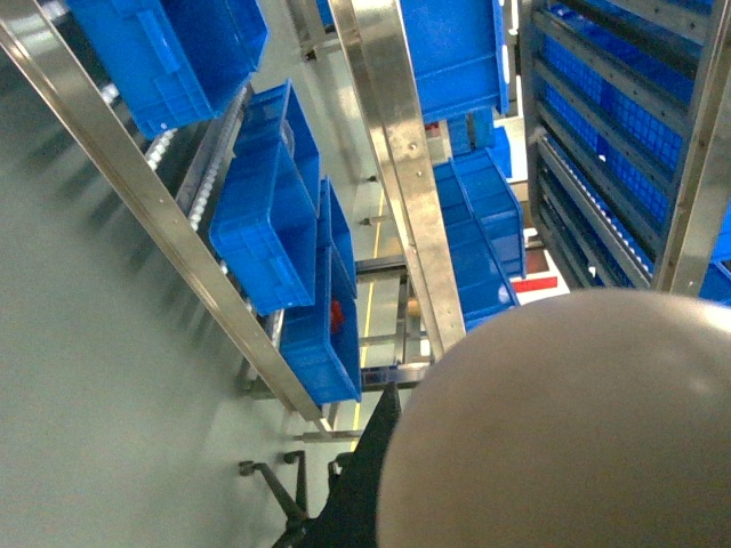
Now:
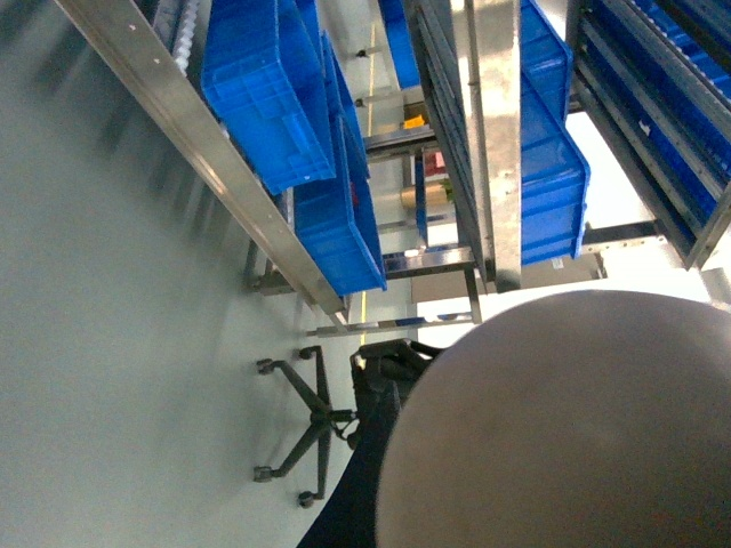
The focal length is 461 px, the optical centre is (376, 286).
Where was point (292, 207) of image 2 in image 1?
[280, 324]
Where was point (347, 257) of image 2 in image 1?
[325, 370]
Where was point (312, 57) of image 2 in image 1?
[308, 203]
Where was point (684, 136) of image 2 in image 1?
[614, 281]
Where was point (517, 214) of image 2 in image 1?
hidden
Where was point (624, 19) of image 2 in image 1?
[565, 184]
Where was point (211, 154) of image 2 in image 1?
[210, 284]
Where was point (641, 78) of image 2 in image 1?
[582, 229]
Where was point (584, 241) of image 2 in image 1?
hidden
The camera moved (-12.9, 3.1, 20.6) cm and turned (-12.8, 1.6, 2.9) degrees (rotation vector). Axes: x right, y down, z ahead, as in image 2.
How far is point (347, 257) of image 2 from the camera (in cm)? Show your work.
Match in image 1: (325, 370)
Lens distortion: small
Without the rotation = (325, 370) rotated by (12.8, -1.6, -2.9) degrees = (314, 269)
Shift in x = 314 - 347 = -33 px
Pixels from centre = 314 - 376 = -62 px
Depth = (focal length · move right - pixels from centre · move ahead) / shift = (461 · (-12.9) - (-62) · 20.6) / (-33) = (-5946.9 - (-1277.2)) / (-33) = -4669.7 / (-33) = 141.5 cm
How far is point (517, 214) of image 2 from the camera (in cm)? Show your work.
Match in image 1: hidden, so can't triangulate
Estimated depth ≈ 110.9 cm
